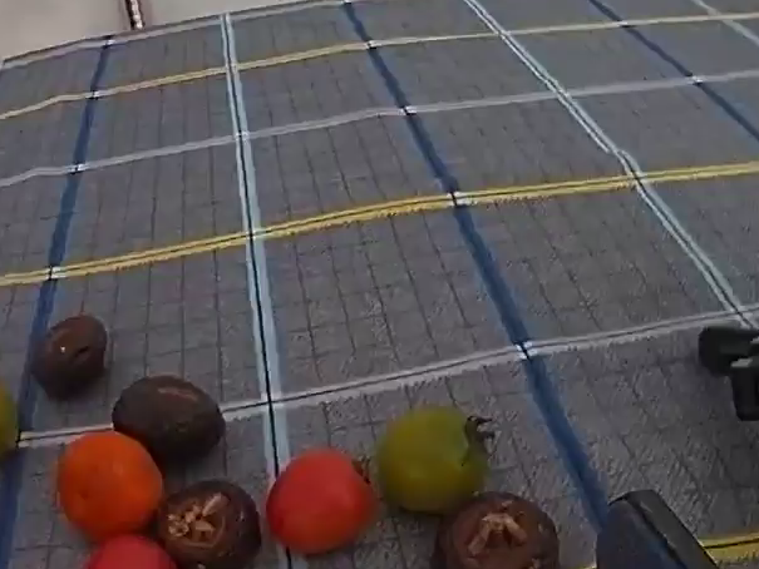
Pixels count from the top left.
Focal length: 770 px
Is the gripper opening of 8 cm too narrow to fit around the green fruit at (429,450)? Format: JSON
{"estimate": false}
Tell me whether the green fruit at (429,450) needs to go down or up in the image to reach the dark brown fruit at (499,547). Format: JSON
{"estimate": "down"}
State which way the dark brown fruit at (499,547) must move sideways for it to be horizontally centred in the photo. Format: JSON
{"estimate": "left"}
